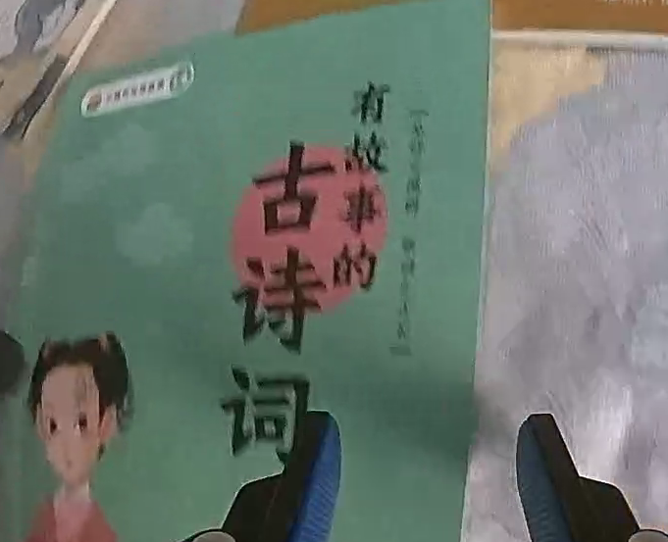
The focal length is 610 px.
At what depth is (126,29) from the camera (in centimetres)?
22.9

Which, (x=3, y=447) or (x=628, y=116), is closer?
(x=628, y=116)

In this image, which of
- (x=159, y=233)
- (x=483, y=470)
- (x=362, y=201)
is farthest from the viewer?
(x=159, y=233)

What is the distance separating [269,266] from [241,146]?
4.0 centimetres

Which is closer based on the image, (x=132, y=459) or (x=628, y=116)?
(x=628, y=116)

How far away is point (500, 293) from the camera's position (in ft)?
0.444

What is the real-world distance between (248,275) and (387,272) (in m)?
0.040

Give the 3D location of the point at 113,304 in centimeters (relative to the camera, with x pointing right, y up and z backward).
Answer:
(-7.2, -1.0, -18.7)

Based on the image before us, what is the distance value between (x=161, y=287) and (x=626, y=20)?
15.1cm

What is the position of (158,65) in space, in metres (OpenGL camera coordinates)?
(-0.066, 0.075, -0.208)

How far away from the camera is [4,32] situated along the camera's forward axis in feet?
0.945

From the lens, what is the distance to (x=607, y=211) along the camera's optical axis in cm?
12.9

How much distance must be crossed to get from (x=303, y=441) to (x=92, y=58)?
0.201 m

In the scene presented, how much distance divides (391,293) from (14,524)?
0.172 m

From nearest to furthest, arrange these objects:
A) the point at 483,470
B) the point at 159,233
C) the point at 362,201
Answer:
1. the point at 483,470
2. the point at 362,201
3. the point at 159,233

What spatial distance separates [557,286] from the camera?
130 mm

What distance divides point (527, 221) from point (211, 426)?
0.098 m

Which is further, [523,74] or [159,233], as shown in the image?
[159,233]

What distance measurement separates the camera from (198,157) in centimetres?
18.5

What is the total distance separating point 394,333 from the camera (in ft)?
0.468

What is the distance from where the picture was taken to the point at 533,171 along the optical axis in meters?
0.139

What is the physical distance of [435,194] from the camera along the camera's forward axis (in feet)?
0.481

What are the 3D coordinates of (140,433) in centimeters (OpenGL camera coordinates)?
(-5.8, -4.8, -17.0)
